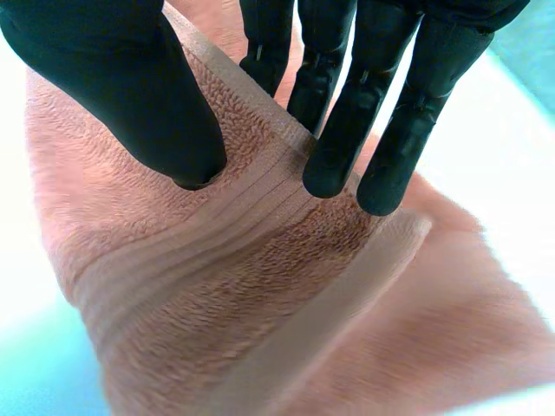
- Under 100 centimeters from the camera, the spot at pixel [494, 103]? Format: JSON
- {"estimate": true}
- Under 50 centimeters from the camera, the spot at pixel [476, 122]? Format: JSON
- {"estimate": true}
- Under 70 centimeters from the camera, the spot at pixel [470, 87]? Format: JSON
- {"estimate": true}
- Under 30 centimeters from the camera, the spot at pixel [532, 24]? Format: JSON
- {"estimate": false}
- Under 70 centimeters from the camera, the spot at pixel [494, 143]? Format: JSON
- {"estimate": true}
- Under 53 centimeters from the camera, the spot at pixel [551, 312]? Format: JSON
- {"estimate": true}
